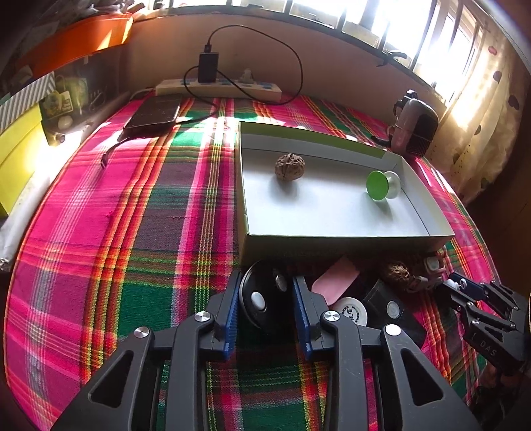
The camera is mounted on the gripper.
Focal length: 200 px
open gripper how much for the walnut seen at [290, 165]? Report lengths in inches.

Roughly 1.1 inches.

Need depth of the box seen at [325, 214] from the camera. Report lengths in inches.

Roughly 7.1 inches.

